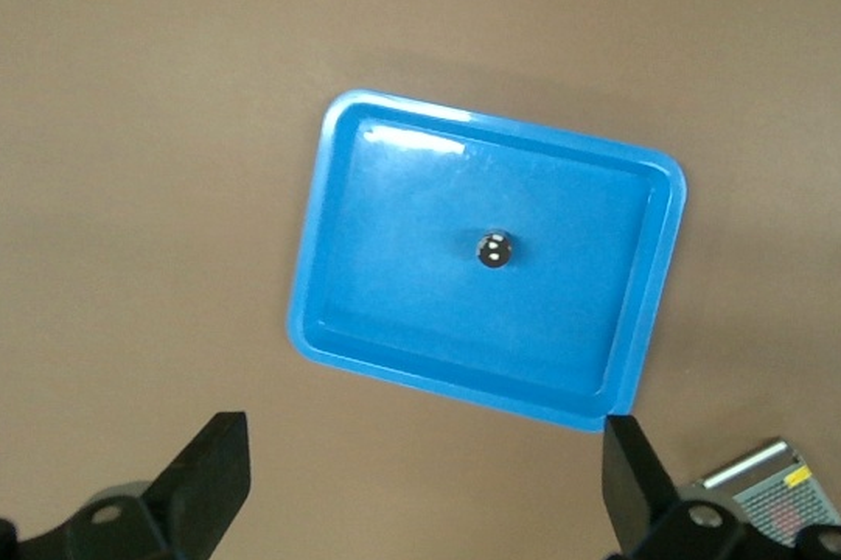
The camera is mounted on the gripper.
Input: Quick one: lateral offset from the jaws to the blue tray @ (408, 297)?
Output: 4.5 cm left
Input: Determine if the end effector, advanced 100 cm along its pointing direction, would still be short of the blue tray.
Output: no
